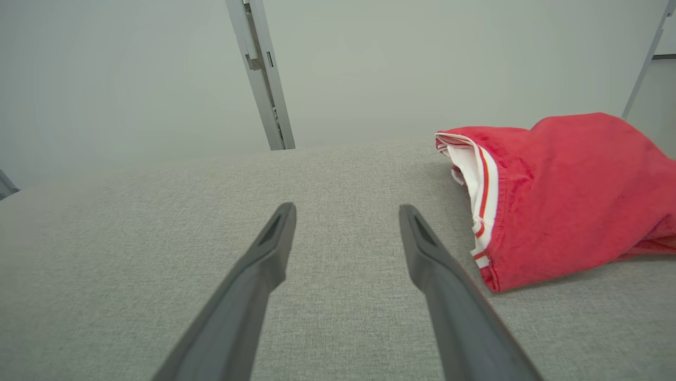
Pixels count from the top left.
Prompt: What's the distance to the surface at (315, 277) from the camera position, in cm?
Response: 21.8 cm

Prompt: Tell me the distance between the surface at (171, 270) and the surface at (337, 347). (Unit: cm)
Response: 17.2 cm

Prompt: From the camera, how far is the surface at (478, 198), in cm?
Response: 20.6 cm

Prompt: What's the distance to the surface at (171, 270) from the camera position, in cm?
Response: 24.2 cm

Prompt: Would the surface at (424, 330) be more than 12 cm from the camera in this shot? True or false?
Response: true

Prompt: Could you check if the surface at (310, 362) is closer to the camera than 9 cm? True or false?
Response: false

